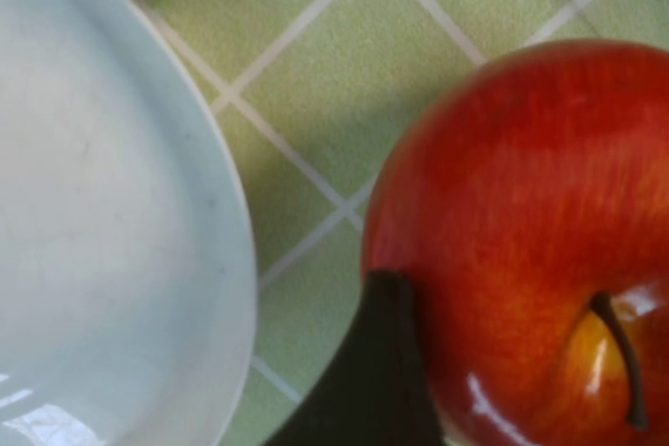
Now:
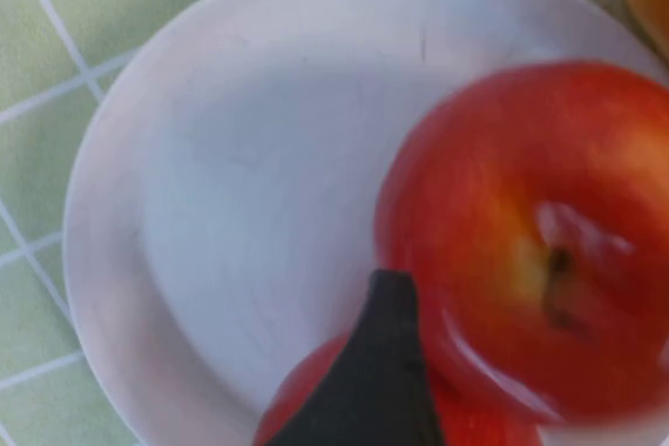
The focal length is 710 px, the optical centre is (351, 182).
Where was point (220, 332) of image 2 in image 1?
out of view
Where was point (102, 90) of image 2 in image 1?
out of view
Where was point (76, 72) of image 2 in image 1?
out of view
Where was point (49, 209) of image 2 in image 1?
out of view
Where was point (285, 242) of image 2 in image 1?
out of view
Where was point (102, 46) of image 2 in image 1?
out of view
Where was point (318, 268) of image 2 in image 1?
out of view
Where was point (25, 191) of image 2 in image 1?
out of view
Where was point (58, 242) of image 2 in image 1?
out of view
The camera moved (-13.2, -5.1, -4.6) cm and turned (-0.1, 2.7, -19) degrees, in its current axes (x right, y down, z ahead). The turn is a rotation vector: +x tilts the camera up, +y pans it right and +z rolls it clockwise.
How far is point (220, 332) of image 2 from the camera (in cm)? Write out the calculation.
In image 1: out of view, so can't triangulate
Depth ≈ 23.3 cm
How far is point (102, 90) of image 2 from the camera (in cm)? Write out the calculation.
In image 1: out of view, so can't triangulate
Depth ≈ 21.5 cm
